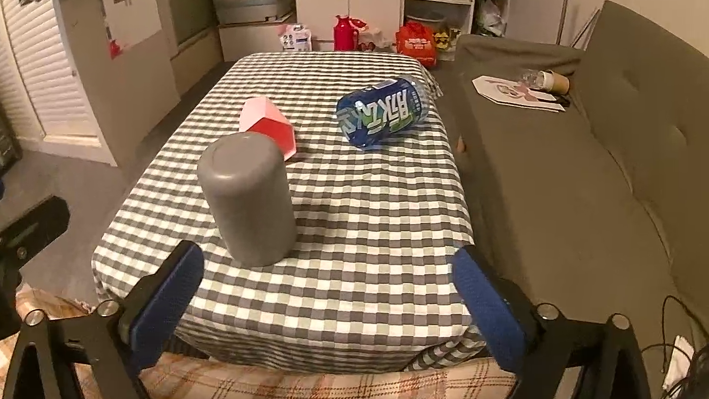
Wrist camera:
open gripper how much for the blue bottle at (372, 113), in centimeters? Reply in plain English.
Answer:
To grasp the blue bottle at (372, 113), the gripper must open about 6.4 cm.
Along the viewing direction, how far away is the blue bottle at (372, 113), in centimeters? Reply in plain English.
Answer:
The estimated depth of the blue bottle at (372, 113) from the camera is 34.7 cm.
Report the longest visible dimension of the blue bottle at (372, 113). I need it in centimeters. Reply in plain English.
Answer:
The true length of the blue bottle at (372, 113), not its pixel size, is 12.2 cm.
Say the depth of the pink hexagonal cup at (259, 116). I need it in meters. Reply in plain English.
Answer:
The z-distance from the camera to the pink hexagonal cup at (259, 116) is 0.331 m.
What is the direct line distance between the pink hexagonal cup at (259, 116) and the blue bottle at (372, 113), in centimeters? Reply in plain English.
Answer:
The blue bottle at (372, 113) lies at a distance from the pink hexagonal cup at (259, 116) of about 12.8 cm.
